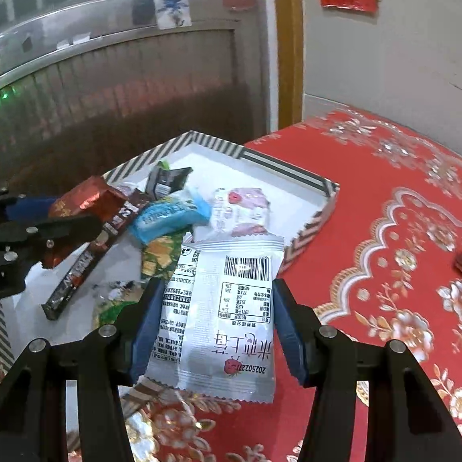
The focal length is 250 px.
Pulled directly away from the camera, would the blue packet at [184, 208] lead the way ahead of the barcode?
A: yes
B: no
A: yes

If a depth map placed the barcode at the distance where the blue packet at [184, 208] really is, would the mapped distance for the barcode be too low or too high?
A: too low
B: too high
B: too high

